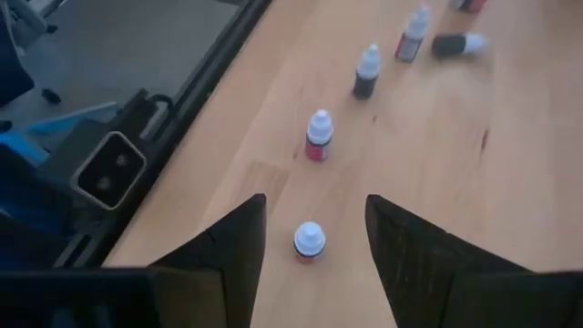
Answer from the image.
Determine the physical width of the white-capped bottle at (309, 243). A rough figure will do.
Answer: approximately 2cm
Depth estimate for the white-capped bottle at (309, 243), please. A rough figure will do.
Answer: approximately 16cm
